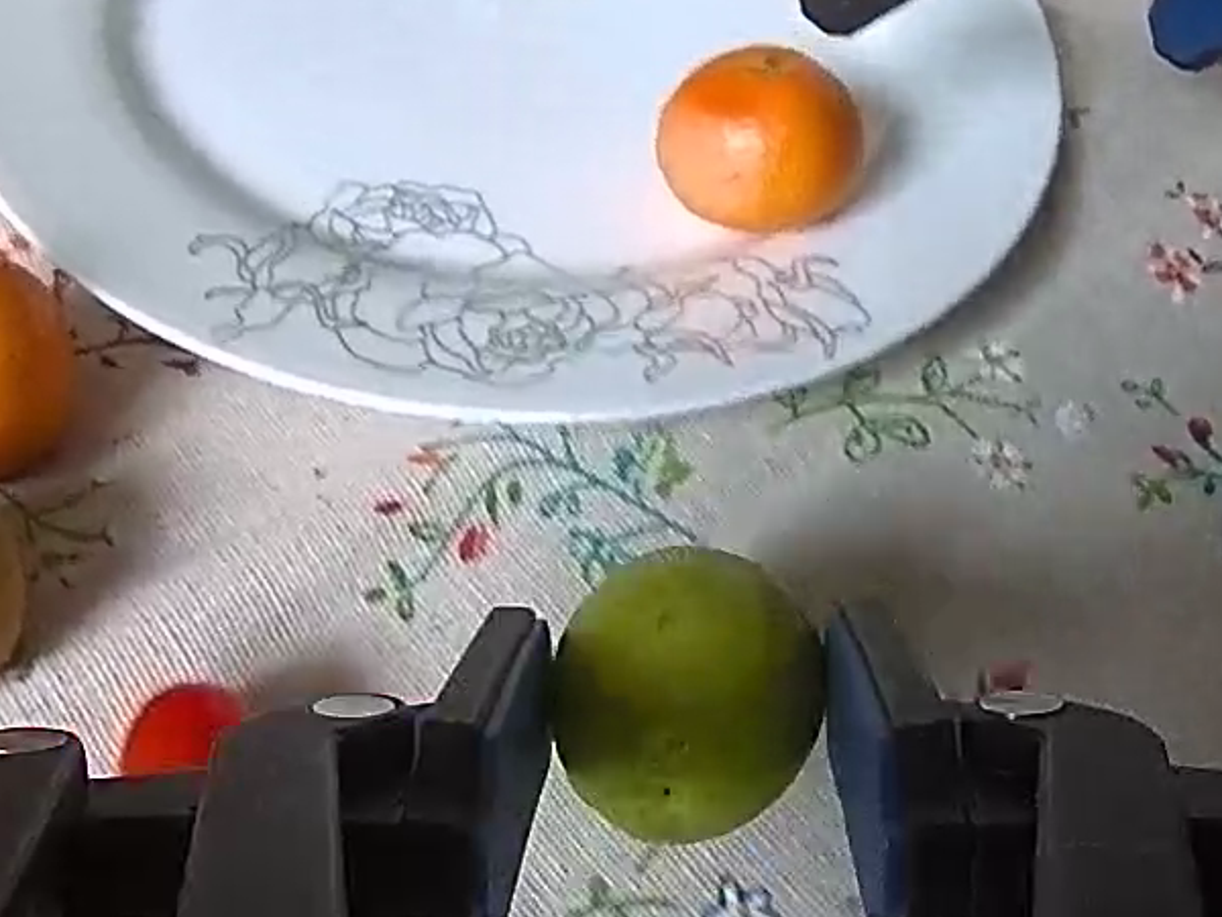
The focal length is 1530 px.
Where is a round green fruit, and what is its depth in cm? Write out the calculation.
Location: (683, 718)
Edge pixels: (689, 549), (689, 842)
Size in pixels = 842 - 549 = 293 px
Actual size ≈ 2.9 cm
Distance from the camera = focal length × actual size / size in pixels = 1530 × 2.9 / 293 = 15.1 cm
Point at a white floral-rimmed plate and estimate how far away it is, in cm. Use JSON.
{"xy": [292, 11], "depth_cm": 27.0}
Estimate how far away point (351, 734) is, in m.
0.105
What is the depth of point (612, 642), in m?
0.143
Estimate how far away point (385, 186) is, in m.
0.243
